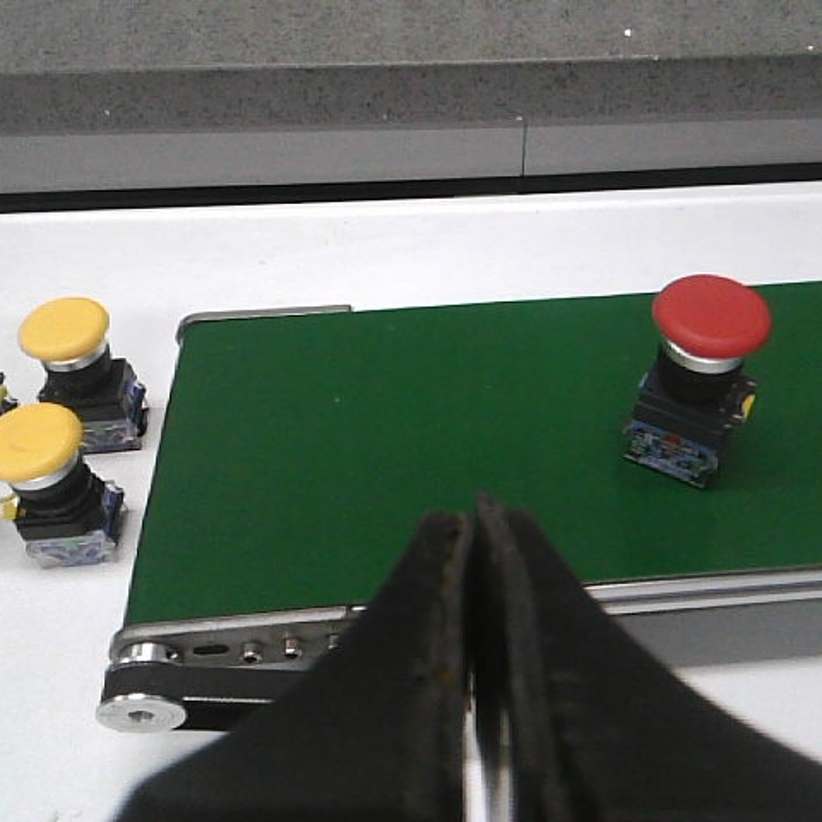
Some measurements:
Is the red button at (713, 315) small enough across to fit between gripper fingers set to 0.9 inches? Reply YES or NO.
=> NO
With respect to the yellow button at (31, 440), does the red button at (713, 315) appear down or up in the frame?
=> Up
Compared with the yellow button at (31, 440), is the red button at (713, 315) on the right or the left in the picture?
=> Right
